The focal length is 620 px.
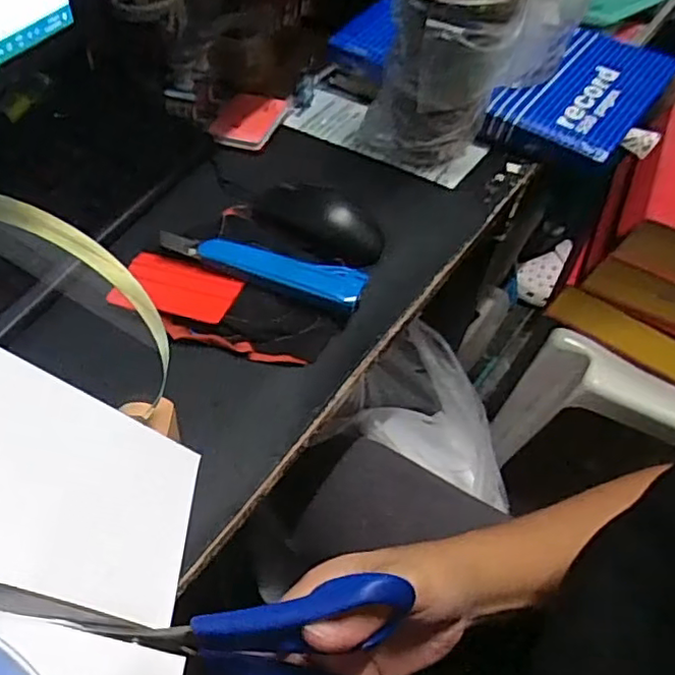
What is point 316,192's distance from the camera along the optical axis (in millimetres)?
553

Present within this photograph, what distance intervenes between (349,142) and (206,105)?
14.4 cm

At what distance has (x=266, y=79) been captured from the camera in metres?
0.71

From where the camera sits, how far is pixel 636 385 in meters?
0.88

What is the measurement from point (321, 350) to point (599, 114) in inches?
14.69

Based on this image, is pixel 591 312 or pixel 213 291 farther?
pixel 591 312

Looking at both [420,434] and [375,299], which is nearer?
[375,299]

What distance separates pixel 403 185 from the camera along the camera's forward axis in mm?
625

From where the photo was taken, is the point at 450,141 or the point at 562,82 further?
the point at 562,82

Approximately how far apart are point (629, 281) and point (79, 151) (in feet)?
2.08

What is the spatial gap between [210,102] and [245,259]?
0.801ft

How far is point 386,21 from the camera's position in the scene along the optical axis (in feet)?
2.21

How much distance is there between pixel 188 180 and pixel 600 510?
43.8 cm

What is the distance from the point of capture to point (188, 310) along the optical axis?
1.547 feet

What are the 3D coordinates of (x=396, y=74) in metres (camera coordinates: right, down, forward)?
(0.040, -0.217, 0.598)

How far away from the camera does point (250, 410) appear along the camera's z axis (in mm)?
479

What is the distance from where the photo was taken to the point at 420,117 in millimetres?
595

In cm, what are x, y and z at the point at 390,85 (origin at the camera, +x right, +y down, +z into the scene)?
(3.6, -21.2, 60.5)

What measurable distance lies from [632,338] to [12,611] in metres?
0.85

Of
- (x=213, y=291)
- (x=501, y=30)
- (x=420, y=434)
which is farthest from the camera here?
(x=420, y=434)

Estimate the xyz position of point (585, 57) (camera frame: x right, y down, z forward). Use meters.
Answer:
(0.228, -0.262, 0.725)

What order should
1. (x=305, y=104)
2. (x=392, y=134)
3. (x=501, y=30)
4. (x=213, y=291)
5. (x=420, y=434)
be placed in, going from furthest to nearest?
(x=420, y=434) → (x=305, y=104) → (x=392, y=134) → (x=501, y=30) → (x=213, y=291)

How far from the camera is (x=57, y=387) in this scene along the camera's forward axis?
0.28 m
